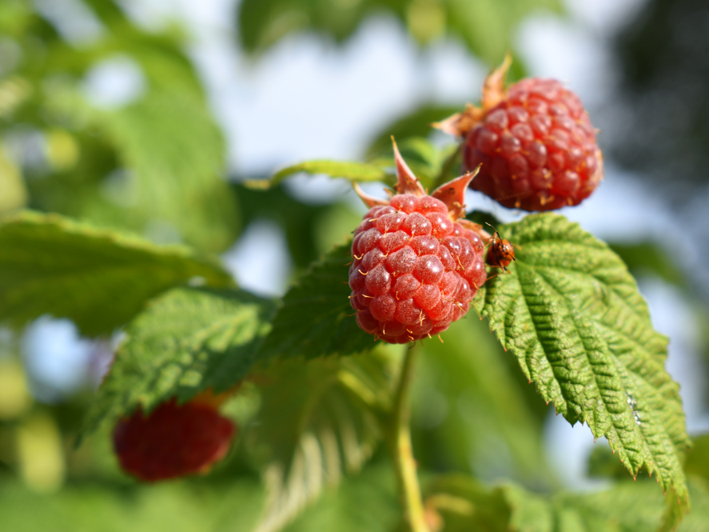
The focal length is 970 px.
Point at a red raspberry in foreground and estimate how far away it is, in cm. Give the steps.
Pixel: (414, 261)
Opposite edges: (395, 342), (443, 186)
Size in pixels = √((443 - 395)² + (342 - 186)²) = 163 px
Real size ≈ 1.9 cm
Depth = focal length × real size / size in pixels = 970 × 1.9 / 163 = 11.3 cm
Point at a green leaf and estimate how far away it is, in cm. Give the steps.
Pixel: (588, 343)
Opposite edges: (511, 226), (687, 504)
Size in pixels = √((687 - 511)² + (504 - 226)²) = 329 px
Real size ≈ 3.9 cm
Depth = focal length × real size / size in pixels = 970 × 3.9 / 329 = 11.5 cm
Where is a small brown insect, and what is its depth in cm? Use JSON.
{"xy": [499, 251], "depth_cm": 11.9}
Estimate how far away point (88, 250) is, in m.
0.15
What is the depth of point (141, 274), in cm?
15.9
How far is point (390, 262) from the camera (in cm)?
11.2
